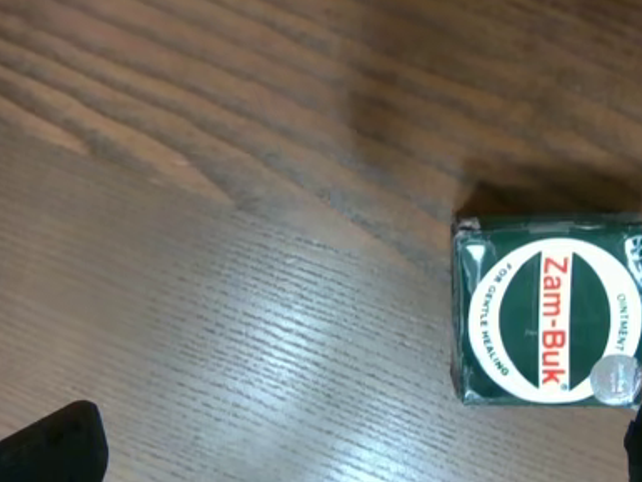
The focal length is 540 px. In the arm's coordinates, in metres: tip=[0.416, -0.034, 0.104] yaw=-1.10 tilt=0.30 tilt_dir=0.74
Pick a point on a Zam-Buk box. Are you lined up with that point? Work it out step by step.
Zam-Buk box: at (552, 309)
Spot straight below the gripper: (384, 283)
Offset right in the image: about 0.055 m
Offset up in the image: about -0.001 m
Image right, in the arm's axes = (cos(yaw), sin(yaw)) = (cos(-1.10), sin(-1.10)) = (0.454, -0.891)
Image up, in the arm's axes = (-sin(yaw), cos(yaw)) = (0.891, 0.454)
Move = offset right * image right + offset up * image up = 0.055 * (0.454, -0.891) + (-0.001) * (0.891, 0.454) = (0.024, -0.049) m
Target = tip + move = (0.416, -0.034) + (0.024, -0.049) = (0.440, -0.083) m
Distance to move = sqrt(0.024^2 + (-0.049)^2) = 0.055 m
Lined up (within 0.02 m)? 0.055 >= 0.02, so no
